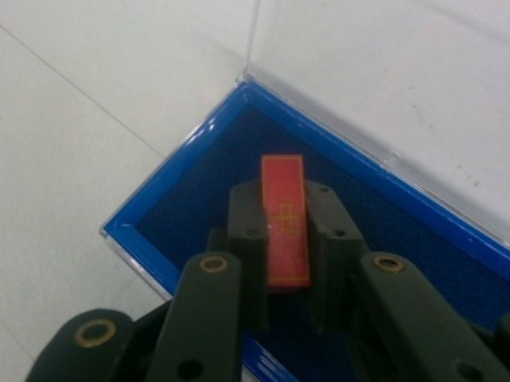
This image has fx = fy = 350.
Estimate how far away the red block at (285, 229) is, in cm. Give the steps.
Real size ≈ 3.6 cm
Endpoints: (281, 155), (289, 289)
Size in the image = √((289 − 281)² + (289 − 155)²) = 134 px
Depth = focal length × real size / size in the image = 350 × 3.6 / 134 = 9.4 cm
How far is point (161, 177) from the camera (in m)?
0.132
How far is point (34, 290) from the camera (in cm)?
14.0
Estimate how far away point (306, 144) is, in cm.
13.4
